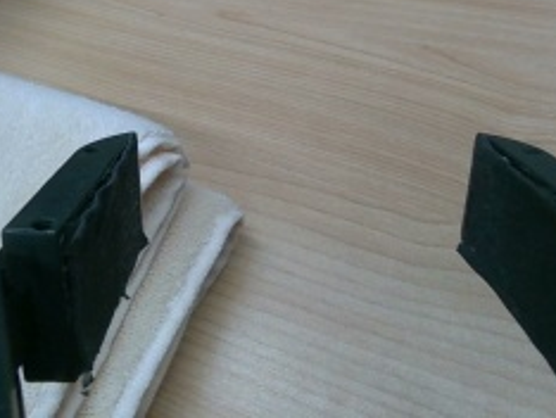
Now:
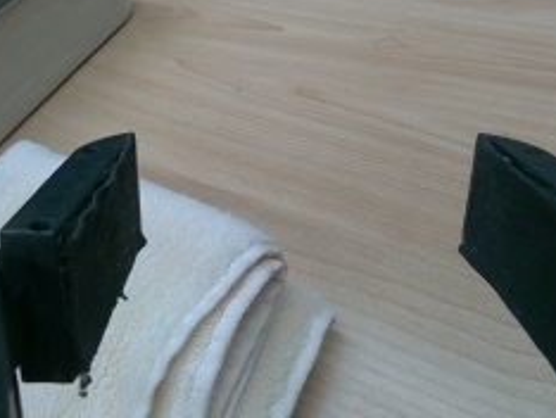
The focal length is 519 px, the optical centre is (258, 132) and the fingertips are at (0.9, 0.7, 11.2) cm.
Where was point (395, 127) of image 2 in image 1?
[317, 43]
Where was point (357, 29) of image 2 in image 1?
out of view
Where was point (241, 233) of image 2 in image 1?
[150, 145]
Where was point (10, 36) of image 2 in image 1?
out of view
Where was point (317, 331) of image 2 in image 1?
[221, 229]
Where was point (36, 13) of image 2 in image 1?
out of view
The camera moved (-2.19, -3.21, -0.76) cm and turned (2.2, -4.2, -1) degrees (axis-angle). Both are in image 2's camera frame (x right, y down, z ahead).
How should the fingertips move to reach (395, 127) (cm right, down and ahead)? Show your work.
In image 1: (317, 43)
Lens distortion: small
Corrected for the turn = (317, 43) rotated by (-2.2, 4.2, 1) degrees = (357, 64)
Shift in y = 64 - 127 = -63 px
Pixels from centre = 64 - 132 = -68 px
Depth = (focal length · move down - pixels from centre · move ahead) / shift = (519 · (-3.21) - (-68) · (-0.76)) / (-63) = (-1665.99 - 51.68) / (-63) = -1717.67 / (-63) = 27.3 cm
Right of the camera = (x - centre x) · depth / focal length = (395 - 258) · 27.3 / 519 = 7.2 cm
Down from the camera = (y - centre y) · depth / focal length = (127 - 132) · 27.3 / 519 = -0.3 cm
Offset = (right, down, depth) - fingertips = (7.2, -0.3, 27.3) - (0.9, 0.7, 11.2) = (6.3, -1.0, 16.1) cm
Between the fingers? no
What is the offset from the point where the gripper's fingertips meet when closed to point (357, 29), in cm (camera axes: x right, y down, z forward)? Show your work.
In image 1: out of view, so can't triangulate
Depth ≈ 33.7 cm
Right of the camera = (x - centre x) · depth / focal length = (357 - 258) · 33.7 / 519 = 6.4 cm
Down from the camera = (y - centre y) · depth / focal length = (29 - 132) · 33.7 / 519 = -6.7 cm
Offset = (right, down, depth) - fingertips = (6.4, -6.7, 33.7) - (0.9, 0.7, 11.2) = (5.5, -7.4, 22.5) cm
Between the fingers? no
